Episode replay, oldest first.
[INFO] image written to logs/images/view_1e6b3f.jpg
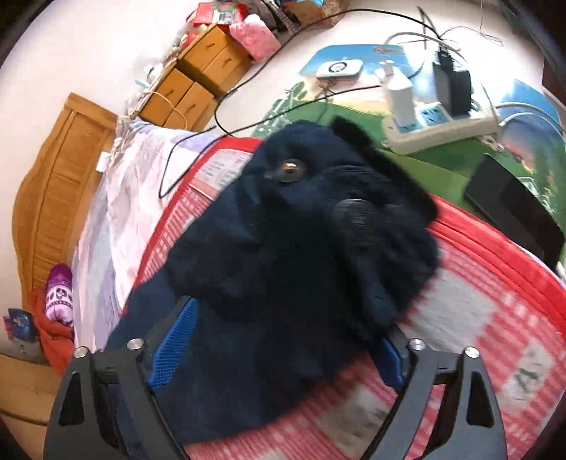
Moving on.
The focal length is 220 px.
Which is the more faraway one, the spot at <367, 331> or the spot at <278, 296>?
The spot at <278, 296>.
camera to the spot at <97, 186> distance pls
118.9 cm.
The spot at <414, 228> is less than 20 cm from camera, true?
Yep.
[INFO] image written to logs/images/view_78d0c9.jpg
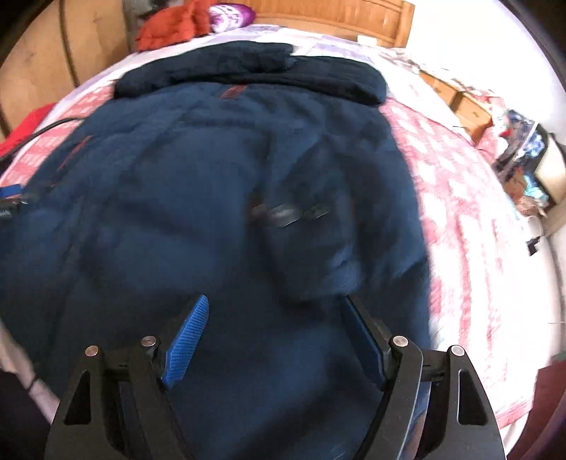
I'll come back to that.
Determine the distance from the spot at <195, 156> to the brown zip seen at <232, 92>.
20.0 cm.
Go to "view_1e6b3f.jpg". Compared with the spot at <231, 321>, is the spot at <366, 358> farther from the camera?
Nope.
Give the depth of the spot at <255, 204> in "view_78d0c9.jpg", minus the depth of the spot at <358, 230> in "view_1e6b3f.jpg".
7.7 cm.
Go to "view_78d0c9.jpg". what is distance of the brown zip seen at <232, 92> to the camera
29.6 cm.
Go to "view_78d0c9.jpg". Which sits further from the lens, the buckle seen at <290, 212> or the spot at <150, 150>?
The spot at <150, 150>.
